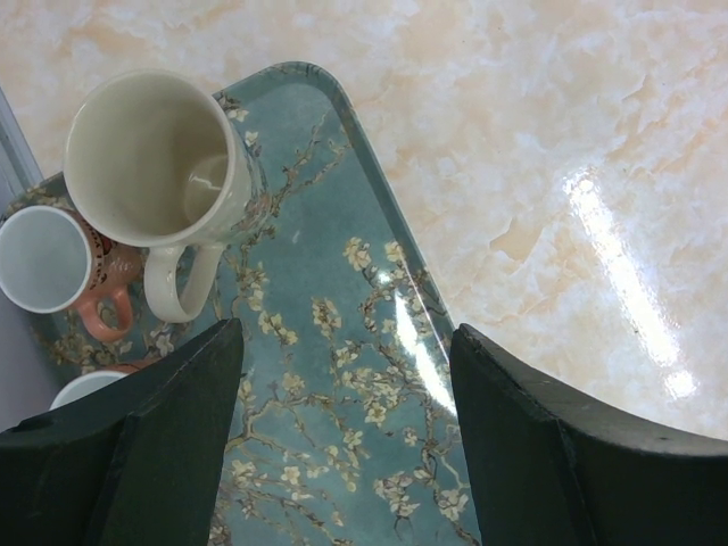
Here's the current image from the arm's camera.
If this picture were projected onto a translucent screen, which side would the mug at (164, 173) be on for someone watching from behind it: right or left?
right

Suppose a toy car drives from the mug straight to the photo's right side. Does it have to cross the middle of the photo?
yes

